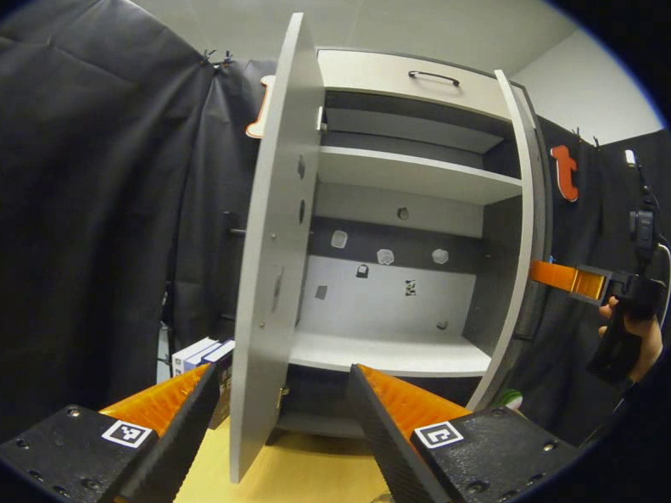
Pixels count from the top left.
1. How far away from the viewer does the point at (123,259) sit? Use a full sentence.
The point at (123,259) appears at a camera distance of 52.4 cm.
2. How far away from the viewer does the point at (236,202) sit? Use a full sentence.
The point at (236,202) appears at a camera distance of 77.3 cm.
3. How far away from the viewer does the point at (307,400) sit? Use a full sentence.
The point at (307,400) appears at a camera distance of 56.4 cm.
